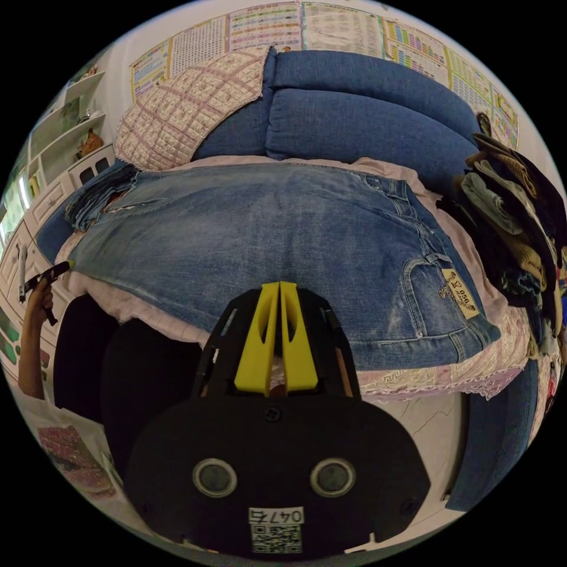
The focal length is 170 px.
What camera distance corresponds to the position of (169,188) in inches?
19.63

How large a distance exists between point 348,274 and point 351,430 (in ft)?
0.713

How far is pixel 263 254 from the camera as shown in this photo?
0.810 ft

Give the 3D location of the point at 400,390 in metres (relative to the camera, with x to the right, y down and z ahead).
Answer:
(0.205, 0.185, 0.220)

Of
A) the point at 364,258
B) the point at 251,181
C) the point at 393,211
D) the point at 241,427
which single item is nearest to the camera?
the point at 241,427

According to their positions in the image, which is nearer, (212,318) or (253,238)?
(212,318)

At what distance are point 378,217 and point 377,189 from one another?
9.72 inches

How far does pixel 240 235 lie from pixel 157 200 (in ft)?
1.536

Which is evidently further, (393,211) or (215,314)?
(393,211)

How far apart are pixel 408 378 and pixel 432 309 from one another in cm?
11.7

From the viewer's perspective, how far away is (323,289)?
0.220 m

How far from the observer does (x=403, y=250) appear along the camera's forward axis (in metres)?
0.260

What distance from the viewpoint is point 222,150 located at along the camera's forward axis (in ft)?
2.073

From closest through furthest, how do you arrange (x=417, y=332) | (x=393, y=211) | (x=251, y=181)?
(x=417, y=332), (x=393, y=211), (x=251, y=181)

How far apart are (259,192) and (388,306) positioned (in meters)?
0.337

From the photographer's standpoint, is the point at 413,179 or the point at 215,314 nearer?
the point at 215,314

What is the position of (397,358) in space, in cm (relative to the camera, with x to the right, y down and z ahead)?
(14.0, 8.9, 16.9)

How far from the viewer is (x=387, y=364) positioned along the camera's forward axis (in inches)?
6.62

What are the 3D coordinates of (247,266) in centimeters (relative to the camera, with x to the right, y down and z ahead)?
(-5.6, -3.1, 23.7)

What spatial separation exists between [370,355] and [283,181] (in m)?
0.478

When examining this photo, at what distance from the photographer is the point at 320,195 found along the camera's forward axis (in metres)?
0.340

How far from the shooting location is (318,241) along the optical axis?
0.263 metres

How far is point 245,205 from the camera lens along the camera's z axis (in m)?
0.311
